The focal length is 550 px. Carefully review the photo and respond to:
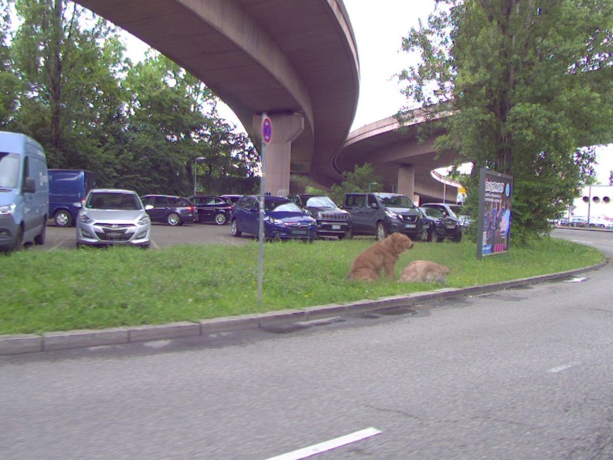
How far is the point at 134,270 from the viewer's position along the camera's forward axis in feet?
30.2

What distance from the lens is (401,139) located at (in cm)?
6847

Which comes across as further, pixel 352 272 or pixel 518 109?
pixel 518 109

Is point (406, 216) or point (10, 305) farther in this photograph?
point (406, 216)

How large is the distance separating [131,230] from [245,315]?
18.6 ft

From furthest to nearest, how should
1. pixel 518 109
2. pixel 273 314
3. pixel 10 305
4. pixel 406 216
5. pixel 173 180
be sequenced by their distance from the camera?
pixel 173 180 → pixel 406 216 → pixel 518 109 → pixel 273 314 → pixel 10 305

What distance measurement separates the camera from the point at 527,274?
1585 centimetres

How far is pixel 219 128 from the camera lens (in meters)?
49.1

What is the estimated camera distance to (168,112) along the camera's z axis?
1677 inches

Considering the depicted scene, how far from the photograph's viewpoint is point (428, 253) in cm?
1444

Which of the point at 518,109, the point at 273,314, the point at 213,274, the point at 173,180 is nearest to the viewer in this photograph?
the point at 273,314

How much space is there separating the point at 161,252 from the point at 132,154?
30.8m

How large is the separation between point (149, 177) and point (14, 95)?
10.4 meters

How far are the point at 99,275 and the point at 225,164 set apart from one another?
5168 centimetres

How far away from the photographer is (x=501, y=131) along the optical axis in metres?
25.7

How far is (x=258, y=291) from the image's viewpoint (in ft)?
29.8

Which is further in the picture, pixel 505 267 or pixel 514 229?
pixel 514 229

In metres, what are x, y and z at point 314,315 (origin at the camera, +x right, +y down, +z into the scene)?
(0.10, 1.27, 8.70)

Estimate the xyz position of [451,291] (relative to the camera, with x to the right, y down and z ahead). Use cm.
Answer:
(304, 126, 1232)

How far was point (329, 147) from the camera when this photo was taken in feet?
257

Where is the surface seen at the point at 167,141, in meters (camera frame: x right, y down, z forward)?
(-11.51, -7.06, 44.74)

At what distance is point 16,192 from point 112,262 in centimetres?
257

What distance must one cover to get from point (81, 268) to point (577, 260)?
17.4 meters
